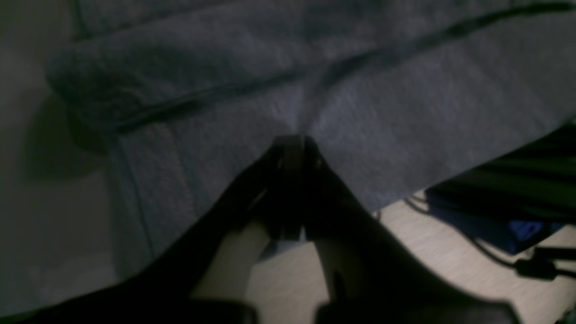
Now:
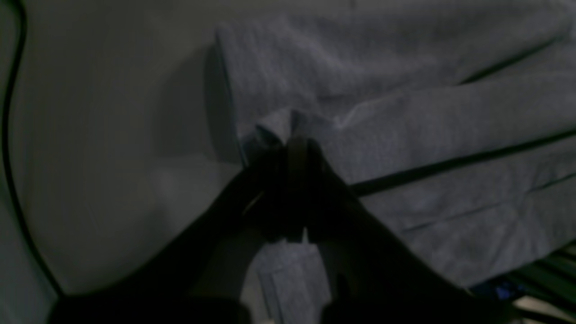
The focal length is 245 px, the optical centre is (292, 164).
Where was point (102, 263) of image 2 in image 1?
out of view
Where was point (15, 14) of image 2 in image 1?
out of view
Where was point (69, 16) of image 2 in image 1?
out of view
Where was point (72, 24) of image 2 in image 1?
out of view
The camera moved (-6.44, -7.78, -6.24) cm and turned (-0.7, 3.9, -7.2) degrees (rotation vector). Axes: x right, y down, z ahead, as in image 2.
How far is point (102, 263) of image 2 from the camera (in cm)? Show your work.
Same point in image 1: out of view, so can't triangulate
Depth by eye: about 15.4 cm
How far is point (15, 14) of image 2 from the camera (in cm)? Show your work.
Same point in image 1: out of view, so can't triangulate
Depth by eye: about 13.0 cm
